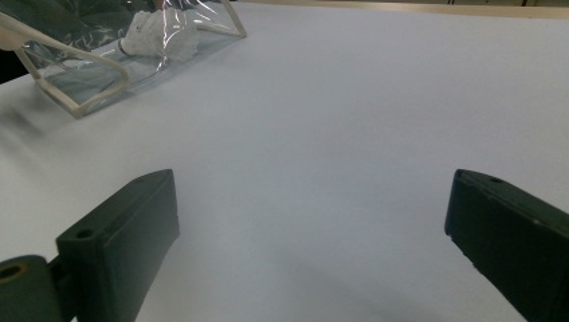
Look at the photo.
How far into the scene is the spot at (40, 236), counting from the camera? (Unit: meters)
0.193
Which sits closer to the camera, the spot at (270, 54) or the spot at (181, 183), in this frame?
spot at (181, 183)
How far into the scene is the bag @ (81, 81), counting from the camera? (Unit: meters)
0.398
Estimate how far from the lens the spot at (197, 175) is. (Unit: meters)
0.213
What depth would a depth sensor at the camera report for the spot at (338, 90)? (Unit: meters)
0.267
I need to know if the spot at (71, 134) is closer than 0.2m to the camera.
no
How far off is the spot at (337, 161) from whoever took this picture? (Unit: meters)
0.197
